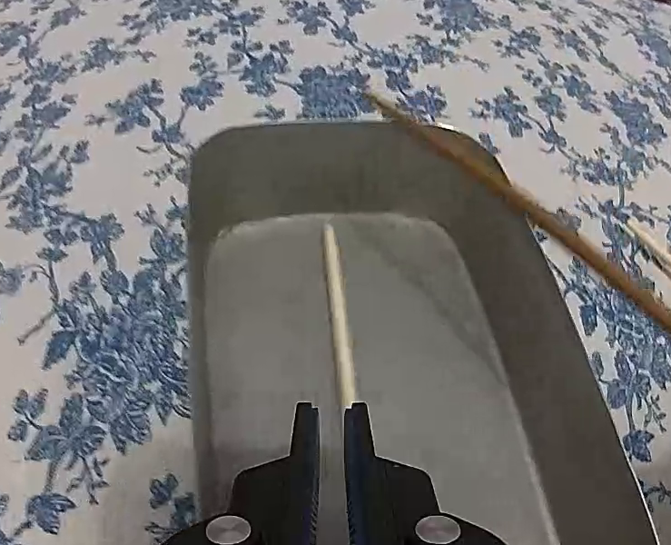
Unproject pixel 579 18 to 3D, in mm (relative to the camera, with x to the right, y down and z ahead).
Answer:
(242, -252, 475)

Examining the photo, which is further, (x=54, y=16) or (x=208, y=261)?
(x=54, y=16)

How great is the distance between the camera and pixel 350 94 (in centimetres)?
32.7

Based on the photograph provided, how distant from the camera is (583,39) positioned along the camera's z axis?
0.441m

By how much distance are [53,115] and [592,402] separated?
1.022 ft

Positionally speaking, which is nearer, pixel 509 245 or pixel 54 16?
pixel 509 245

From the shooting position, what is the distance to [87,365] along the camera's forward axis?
200 mm

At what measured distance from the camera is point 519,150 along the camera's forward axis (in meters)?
0.315

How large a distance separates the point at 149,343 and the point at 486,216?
15.0 cm

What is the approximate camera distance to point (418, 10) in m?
0.421

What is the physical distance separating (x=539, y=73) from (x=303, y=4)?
0.621 feet

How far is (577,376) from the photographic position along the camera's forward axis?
0.179m

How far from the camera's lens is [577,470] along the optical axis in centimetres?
17.4

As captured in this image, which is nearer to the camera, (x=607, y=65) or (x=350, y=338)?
(x=350, y=338)

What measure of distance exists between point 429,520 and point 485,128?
0.936 feet

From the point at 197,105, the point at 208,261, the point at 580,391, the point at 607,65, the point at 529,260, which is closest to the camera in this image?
the point at 580,391

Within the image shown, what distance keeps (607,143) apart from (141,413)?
32.4 centimetres

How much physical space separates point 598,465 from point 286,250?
0.154 metres

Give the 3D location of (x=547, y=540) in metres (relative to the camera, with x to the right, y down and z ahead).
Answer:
(0.077, 0.097, 0.177)

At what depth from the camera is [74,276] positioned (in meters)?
0.224

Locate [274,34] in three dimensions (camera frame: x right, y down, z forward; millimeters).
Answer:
(-43, -168, 368)

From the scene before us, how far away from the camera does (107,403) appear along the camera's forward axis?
0.191m

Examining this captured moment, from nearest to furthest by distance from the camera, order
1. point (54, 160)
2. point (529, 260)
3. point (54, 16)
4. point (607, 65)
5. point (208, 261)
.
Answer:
point (529, 260) → point (208, 261) → point (54, 160) → point (54, 16) → point (607, 65)
